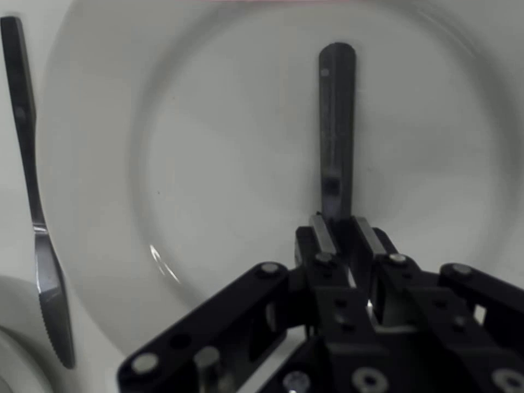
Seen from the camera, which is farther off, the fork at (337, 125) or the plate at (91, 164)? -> The plate.
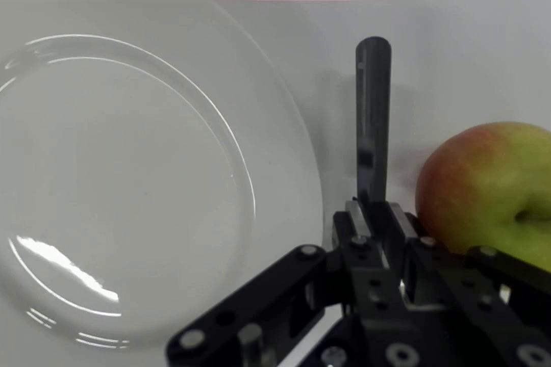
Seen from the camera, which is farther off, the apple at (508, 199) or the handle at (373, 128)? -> The handle.
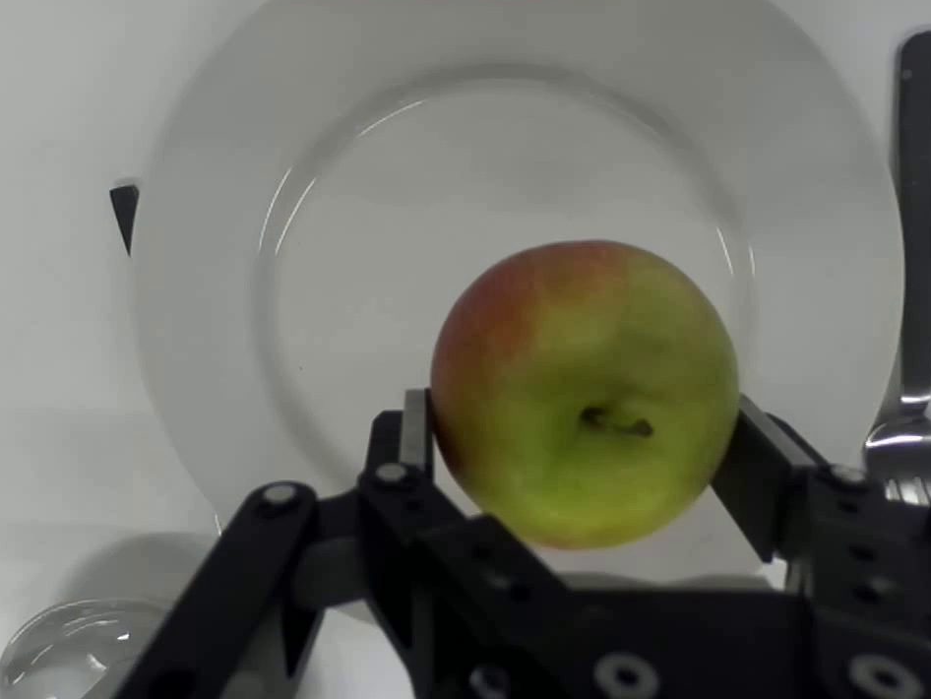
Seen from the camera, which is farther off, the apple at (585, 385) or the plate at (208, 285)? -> The plate.
